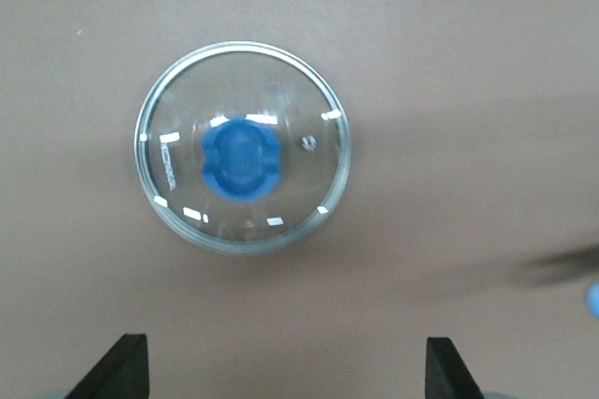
- Which vertical way does the arm shift, in its camera's picture, to aim straight at the lid at (242, 159)?
- Up.
- distance left right from fingers to the lid at (242, 159)? No need to be exact. Don't use digits.
- Two inches to the left.
- Given the gripper's current pointing direction, how far ahead of the fingertips is the lid at (242, 159)? No need to be exact. Don't use digits.
- Seven inches.
